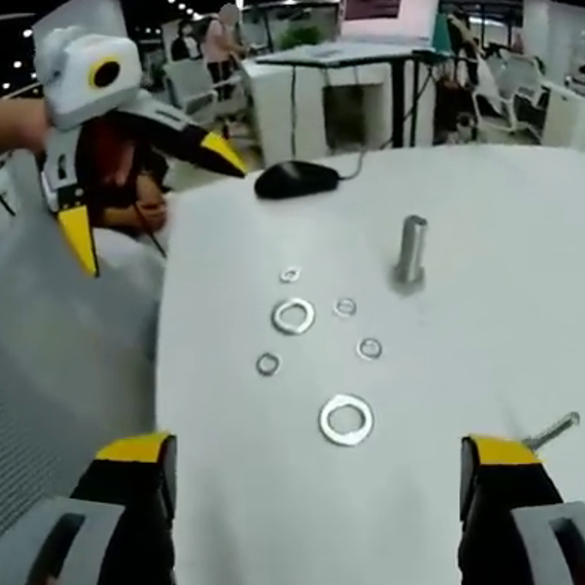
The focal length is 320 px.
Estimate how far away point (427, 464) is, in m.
0.170
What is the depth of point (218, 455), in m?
0.188
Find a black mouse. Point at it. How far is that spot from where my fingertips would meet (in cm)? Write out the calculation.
Where the fingertips would meet: at (313, 446), depth: about 12.5 cm
Black mouse: at (287, 179), depth: about 38.3 cm
Forward = object depth - fingertip depth = 38.3 - 12.5 = 25.8 cm
Right of the fingertips: about -2.6 cm
Down from the fingertips: about -21.7 cm
Distance = sqrt(forward^2 + right^2 + down^2) = sqrt(25.8^2 + (-2.6)^2 + (-21.7)^2) = 33.8 cm
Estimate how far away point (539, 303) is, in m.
0.240
